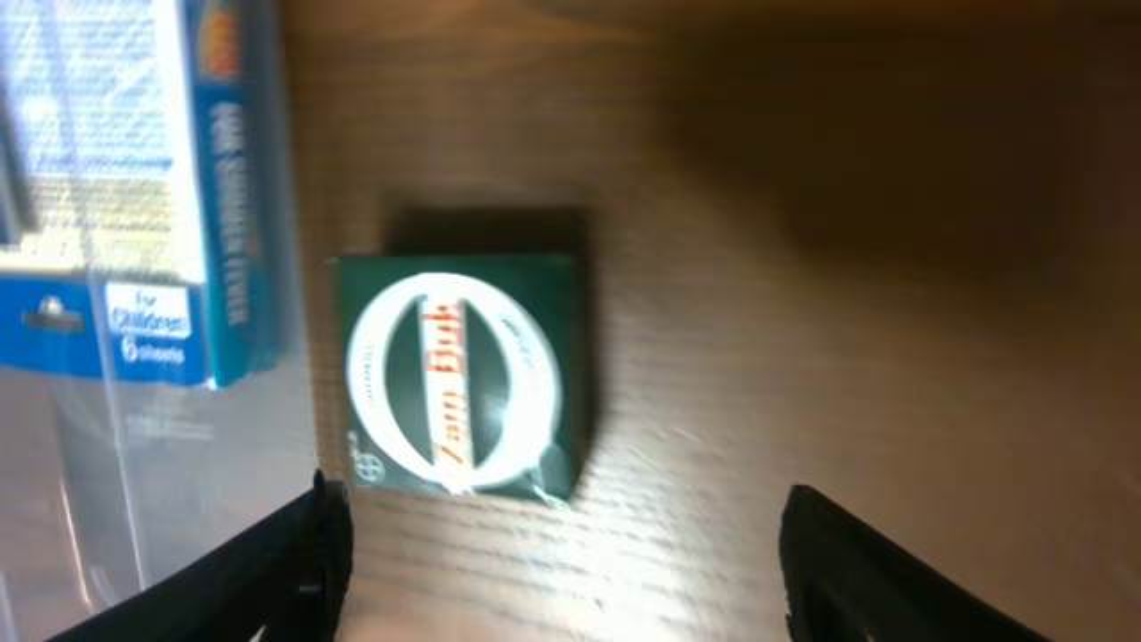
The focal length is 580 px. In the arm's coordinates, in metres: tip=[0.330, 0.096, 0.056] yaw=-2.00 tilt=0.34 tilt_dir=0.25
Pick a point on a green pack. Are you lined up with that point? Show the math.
Green pack: at (460, 323)
Going straight down, the gripper lands at: (619, 403)
Error right in the image ≈ -0.036 m
Error up in the image ≈ 0.025 m
Image right, in the arm's axes = (cos(yaw), sin(yaw)) = (cos(-2.00), sin(-2.00)) = (-0.416, -0.909)
Image up, in the arm's axes = (-sin(yaw), cos(yaw)) = (0.909, -0.416)
Move = error right × image right + error up × image up = -0.036 × (-0.416, -0.909) + 0.025 × (0.909, -0.416) = (0.038, 0.022) m
Goal = tip + move = (0.330, 0.096) + (0.038, 0.022) = (0.368, 0.118) m
Length of the move = √(0.038² + 0.022²) = 0.044 m
Lined up (within 0.02 m)? 0.044 ≥ 0.02, so no
